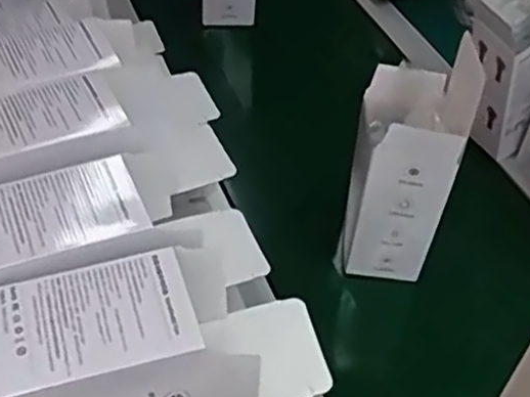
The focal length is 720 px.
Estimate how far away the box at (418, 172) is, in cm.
63.6
